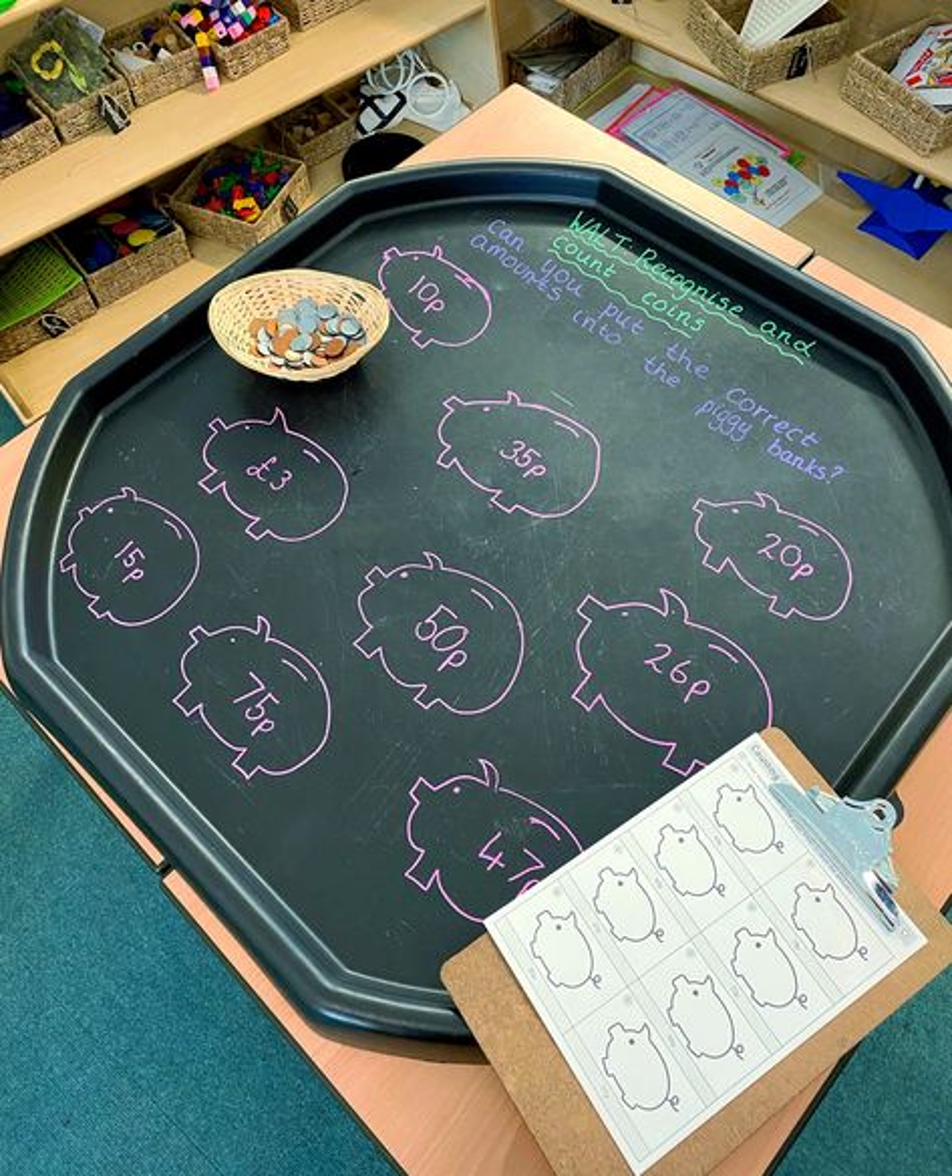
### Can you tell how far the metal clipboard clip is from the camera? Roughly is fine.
Looks like 1.2 m.

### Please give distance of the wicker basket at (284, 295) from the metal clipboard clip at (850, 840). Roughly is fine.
Straight line: 0.8 m.

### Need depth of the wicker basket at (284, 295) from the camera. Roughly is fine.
Around 1.6 m.

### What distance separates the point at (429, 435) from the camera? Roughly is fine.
The camera is 1.5 m from the point at (429, 435).

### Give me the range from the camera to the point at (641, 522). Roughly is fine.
It's about 1.4 m away.

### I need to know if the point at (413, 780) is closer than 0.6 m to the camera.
no

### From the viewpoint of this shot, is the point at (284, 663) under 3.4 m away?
yes

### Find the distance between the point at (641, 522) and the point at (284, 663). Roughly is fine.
0.4 m

